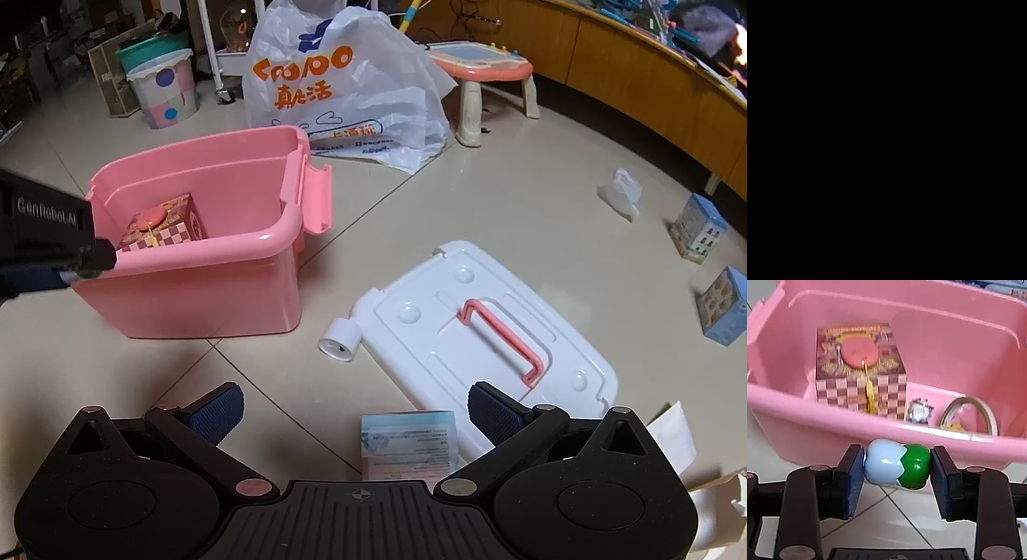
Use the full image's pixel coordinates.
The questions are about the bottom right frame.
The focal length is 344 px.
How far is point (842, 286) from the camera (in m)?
0.369
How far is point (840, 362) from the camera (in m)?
0.324
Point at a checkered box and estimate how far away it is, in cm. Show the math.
Position in the image: (858, 375)
Endpoints: (816, 369), (905, 372)
Size in pixels = sqrt((905 - 816)^2 + (372 - 369)^2) = 89 px
Actual size ≈ 8.4 cm
Depth = focal length * actual size / size in pixels = 344 * 8.4 / 89 = 32.5 cm
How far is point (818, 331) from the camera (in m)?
0.374
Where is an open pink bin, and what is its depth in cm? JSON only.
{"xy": [859, 420], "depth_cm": 23.1}
